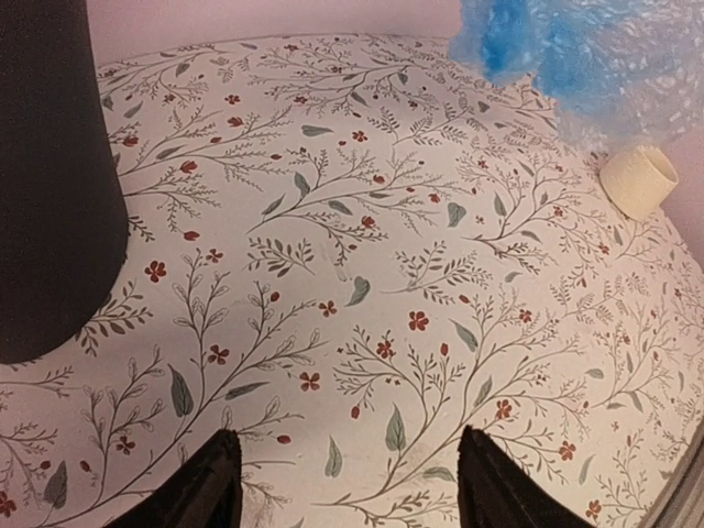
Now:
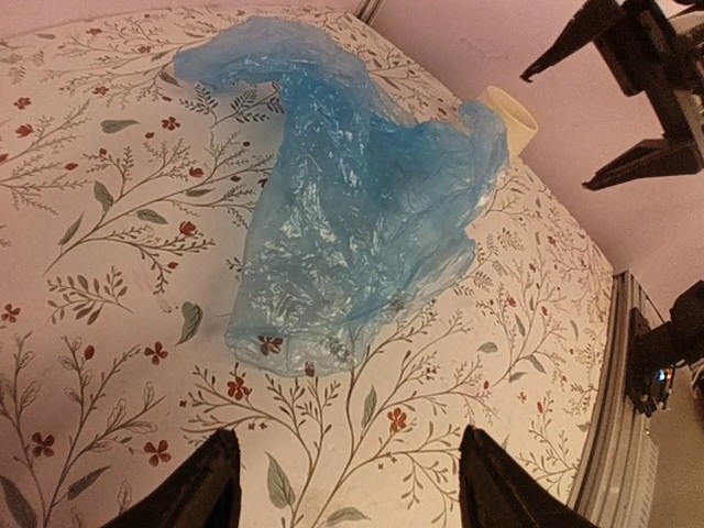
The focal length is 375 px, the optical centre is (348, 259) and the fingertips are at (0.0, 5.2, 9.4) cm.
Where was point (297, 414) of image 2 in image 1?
[426, 381]
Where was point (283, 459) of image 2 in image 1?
[405, 412]
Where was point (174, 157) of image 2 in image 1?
[361, 164]
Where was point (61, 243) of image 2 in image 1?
[264, 213]
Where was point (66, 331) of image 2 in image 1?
[259, 278]
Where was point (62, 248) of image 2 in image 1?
[264, 217]
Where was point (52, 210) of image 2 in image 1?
[258, 187]
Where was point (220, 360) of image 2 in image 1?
[376, 325]
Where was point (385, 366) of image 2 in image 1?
[504, 363]
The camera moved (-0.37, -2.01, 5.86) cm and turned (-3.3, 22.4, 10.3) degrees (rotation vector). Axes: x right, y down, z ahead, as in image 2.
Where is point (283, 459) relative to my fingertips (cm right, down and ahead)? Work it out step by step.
Match in image 1: (405, 412)
Lens distortion: too large to triangulate
Depth: about 18.3 cm
Right of the camera: about -3.6 cm
Down from the camera: about 10.9 cm
Offset = (right, down, depth) - fingertips = (-3.6, 10.9, 18.3) - (0.0, 5.2, 9.4) = (-3.6, 5.7, 8.9) cm
If I closed now, would that point be between the fingertips? no
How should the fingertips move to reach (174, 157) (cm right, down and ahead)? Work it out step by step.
Match in image 1: (361, 164)
Lens distortion: too large to triangulate
Depth: about 25.9 cm
Right of the camera: about -13.3 cm
Down from the camera: about -7.8 cm
Offset = (right, down, depth) - fingertips = (-13.3, -7.8, 25.9) - (0.0, 5.2, 9.4) = (-13.3, -13.0, 16.5) cm
If I closed now, would that point be between the fingertips? no
